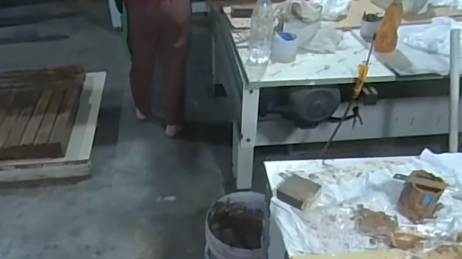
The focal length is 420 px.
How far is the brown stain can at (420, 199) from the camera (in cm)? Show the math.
Edges: (418, 169), (418, 223)
True span ≈ 10.2 cm
Apparent span = 223 − 169 = 54 px
Depth = focal length × true span ÷ apparent span = 420 × 10.2 ÷ 54 = 79.3 cm
